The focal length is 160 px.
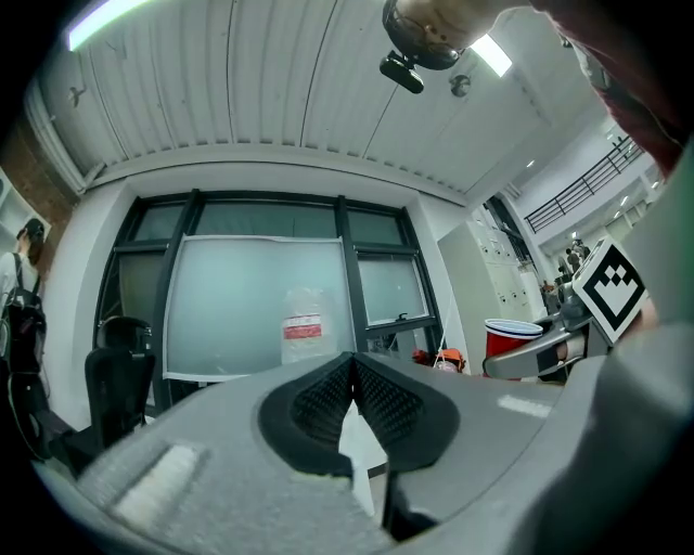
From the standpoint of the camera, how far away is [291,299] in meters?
0.71

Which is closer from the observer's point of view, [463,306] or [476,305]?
[476,305]

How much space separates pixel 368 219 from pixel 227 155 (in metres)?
1.75

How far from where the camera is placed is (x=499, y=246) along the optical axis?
4.450 feet

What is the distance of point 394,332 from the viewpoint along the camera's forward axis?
1.43m

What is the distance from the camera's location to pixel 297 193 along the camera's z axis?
171.9cm

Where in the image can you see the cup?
(512, 337)

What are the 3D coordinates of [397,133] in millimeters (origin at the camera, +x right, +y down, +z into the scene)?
(528, -1519, 1405)

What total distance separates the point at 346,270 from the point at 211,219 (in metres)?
1.55

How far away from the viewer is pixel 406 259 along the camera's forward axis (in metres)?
1.87

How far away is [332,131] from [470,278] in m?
1.94

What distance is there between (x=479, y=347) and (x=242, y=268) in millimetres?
2191

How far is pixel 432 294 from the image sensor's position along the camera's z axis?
168.9 centimetres

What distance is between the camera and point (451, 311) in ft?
4.72

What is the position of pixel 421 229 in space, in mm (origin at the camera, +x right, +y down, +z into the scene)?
(892, -556, 1872)

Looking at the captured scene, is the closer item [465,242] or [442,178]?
[465,242]

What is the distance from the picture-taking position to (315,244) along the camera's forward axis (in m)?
1.59

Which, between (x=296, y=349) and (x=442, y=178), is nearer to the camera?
(x=296, y=349)
